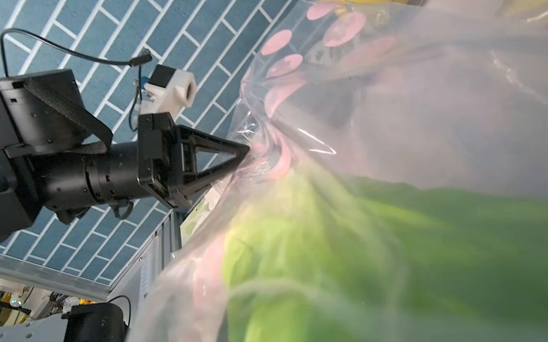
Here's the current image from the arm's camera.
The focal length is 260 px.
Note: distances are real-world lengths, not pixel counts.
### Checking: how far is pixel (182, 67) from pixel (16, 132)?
37.0 cm

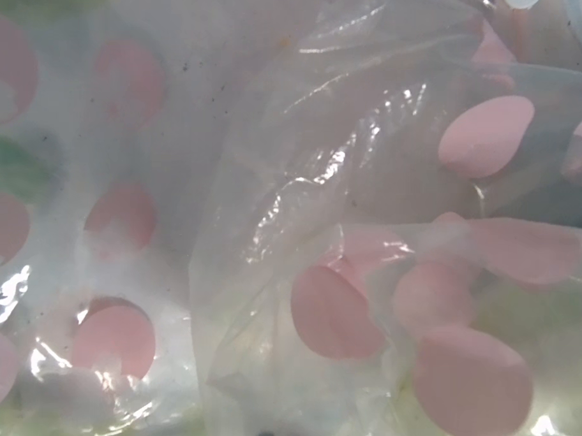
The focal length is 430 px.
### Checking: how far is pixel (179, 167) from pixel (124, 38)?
4.4 cm

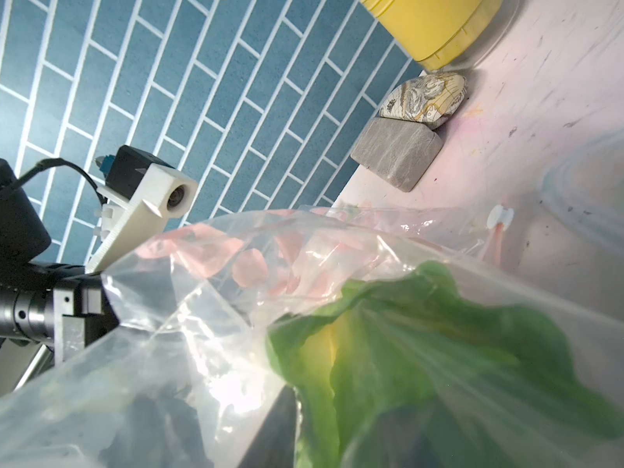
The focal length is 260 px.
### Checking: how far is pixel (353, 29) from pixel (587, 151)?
39.8 cm

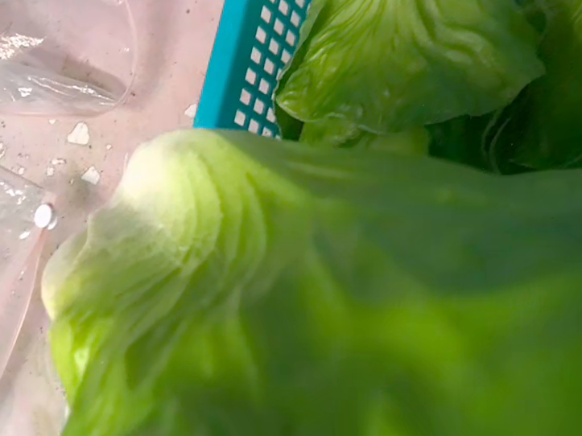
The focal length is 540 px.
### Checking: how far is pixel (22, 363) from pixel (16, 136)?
17.7 cm

